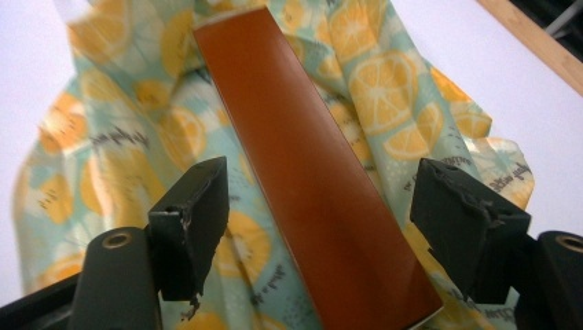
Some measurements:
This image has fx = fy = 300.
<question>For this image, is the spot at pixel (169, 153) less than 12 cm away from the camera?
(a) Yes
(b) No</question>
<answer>(b) No</answer>
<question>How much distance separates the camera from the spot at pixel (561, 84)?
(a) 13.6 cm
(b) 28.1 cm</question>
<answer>(b) 28.1 cm</answer>
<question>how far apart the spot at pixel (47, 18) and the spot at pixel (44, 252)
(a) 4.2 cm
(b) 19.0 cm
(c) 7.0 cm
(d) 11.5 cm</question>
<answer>(b) 19.0 cm</answer>
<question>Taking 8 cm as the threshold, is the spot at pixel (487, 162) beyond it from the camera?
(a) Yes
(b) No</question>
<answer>(a) Yes</answer>
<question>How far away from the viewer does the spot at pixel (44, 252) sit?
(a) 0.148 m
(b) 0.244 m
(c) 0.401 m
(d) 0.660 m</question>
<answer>(a) 0.148 m</answer>
